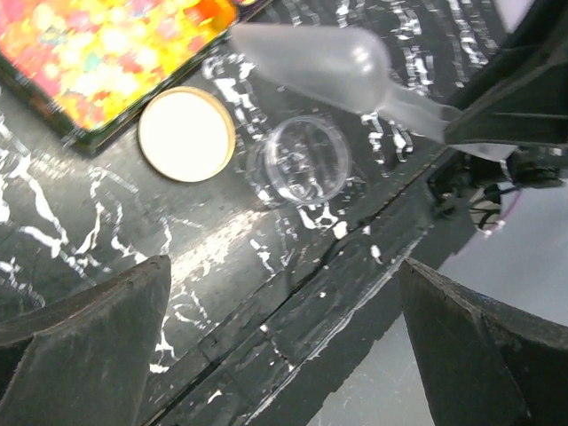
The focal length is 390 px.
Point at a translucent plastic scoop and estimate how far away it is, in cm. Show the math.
Position in the image: (327, 61)
Edge pixels: (333, 104), (360, 28)
Apparent size = sqrt((360 - 333)**2 + (104 - 28)**2) = 81 px
Real size ~ 5.1 cm
Depth = focal length * real size / apparent size = 390 * 5.1 / 81 = 24.6 cm
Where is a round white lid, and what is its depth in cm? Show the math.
Position in the image: (186, 133)
Edge pixels: (138, 134), (233, 134)
Apparent size = 233 - 138 = 95 px
Real size ~ 8.7 cm
Depth = focal length * real size / apparent size = 390 * 8.7 / 95 = 35.7 cm
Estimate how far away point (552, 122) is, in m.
0.26
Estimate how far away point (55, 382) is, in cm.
7.6
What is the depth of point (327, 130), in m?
0.37
